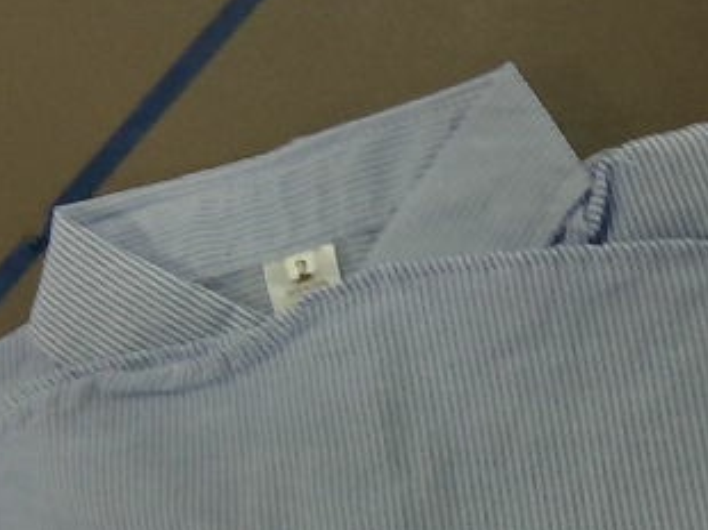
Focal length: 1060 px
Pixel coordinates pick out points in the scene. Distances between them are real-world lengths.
distance from the point at (90, 204) to the point at (510, 483)? Reply in plain English.

The point at (90, 204) and the point at (510, 483) sit about 171 mm from each other.

What's the distance between the point at (224, 284) and the point at (154, 428)? Reply in plain English.

The 3D distance between the point at (224, 284) and the point at (154, 428) comes to 51 mm.

Where along the depth axis is the point at (647, 300), counting from the camera? Reply in plain English.

In this image, the depth of the point at (647, 300) is roughly 305 mm.

Is the point at (510, 483) in front of the point at (90, 204), as seen from the camera?

yes

how about the point at (224, 284), is it farther than 100 mm from the camera

yes

Can you tell how far the point at (138, 476) is from the camera? Reply in plain English.

From the viewpoint of this photo, the point at (138, 476) is 337 mm away.

the depth at the point at (405, 512)? Reply in plain English.

Along the camera's viewing axis, the point at (405, 512) is 317 mm out.

Tell me if the point at (154, 428) is beyond 200 mm from the camera.

yes

